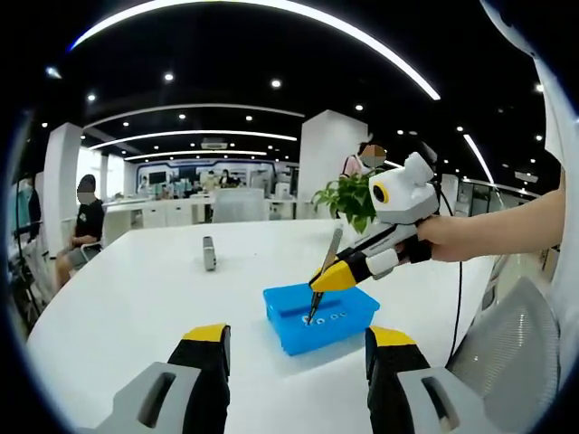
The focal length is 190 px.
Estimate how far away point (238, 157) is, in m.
4.69
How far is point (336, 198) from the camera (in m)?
0.79
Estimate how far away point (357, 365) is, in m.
0.22
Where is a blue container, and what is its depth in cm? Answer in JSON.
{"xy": [346, 307], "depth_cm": 35.3}
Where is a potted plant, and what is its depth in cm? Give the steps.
Position in the image: (346, 196)
Opposite edges: (342, 177), (353, 230)
Size in the image = sqrt((353 - 342)^2 + (230 - 177)^2) = 54 px
True size ≈ 23.0 cm
Depth = focal length * true size / size in the image = 190 * 23.0 / 54 = 80.9 cm
